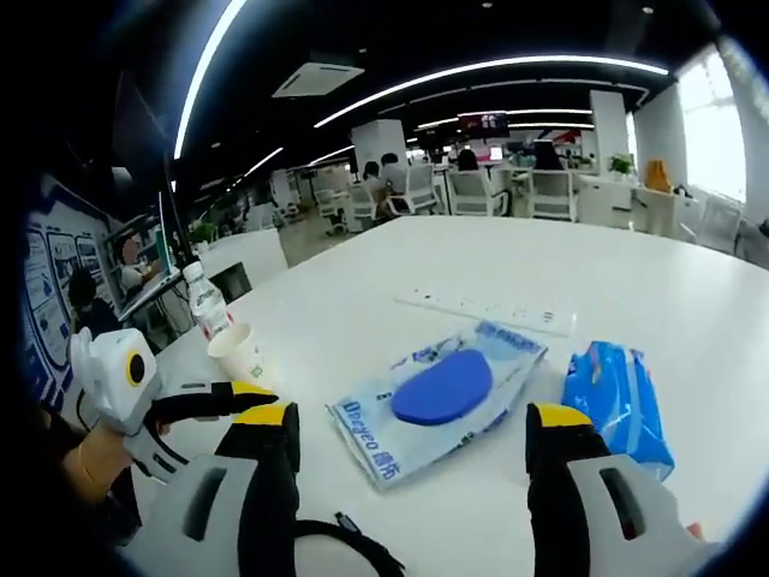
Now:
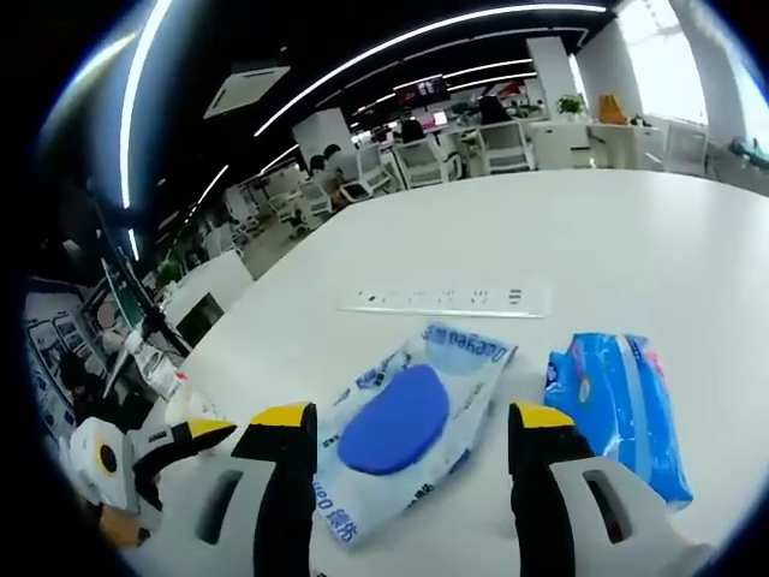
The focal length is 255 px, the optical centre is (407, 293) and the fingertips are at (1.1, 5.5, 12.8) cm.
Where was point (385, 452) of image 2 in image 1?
[433, 408]
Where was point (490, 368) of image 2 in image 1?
[527, 358]
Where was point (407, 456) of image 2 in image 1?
[454, 412]
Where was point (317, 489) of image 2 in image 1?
[365, 433]
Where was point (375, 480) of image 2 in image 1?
[422, 428]
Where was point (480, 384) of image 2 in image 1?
[518, 368]
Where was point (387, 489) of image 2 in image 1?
[433, 436]
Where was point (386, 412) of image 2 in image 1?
[438, 379]
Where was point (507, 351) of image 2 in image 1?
[541, 349]
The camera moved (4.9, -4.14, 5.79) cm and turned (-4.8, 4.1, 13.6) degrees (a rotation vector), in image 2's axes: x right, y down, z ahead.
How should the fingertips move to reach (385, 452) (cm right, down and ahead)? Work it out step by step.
In image 1: (433, 408)
Lens distortion: too large to triangulate
Estimated depth ~ 16.4 cm
Right of the camera ~ -1.7 cm
Down from the camera ~ 12.0 cm
Offset = (right, down, depth) - fingertips = (-1.7, 12.0, 16.4) - (1.1, 5.5, 12.8) = (-2.8, 6.5, 3.6) cm
Between the fingers? no
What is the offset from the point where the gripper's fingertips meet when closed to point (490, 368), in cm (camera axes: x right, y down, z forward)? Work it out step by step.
In image 1: (527, 358)
Lens distortion: small
With the camera's turn undone = (527, 358) rotated by (4.8, -4.1, -13.6) degrees = (513, 308)
Parallax in y = 308 - 368 = -60 px
Pixels from centre = 308 - 293 = 15 px
Depth = (focal length * move down - pixels from centre * move ahead) / parallax = (255 * (-4.14) - 15 * 5.79) / (-60) = (-1055.7 - 86.85) / (-60) = -1142.55 / (-60) = 19.0 cm
Right of the camera ~ 6.5 cm
Down from the camera ~ 6.0 cm
Offset = (right, down, depth) - fingertips = (6.5, 6.0, 19.0) - (1.1, 5.5, 12.8) = (5.4, 0.5, 6.2) cm
Between the fingers? no
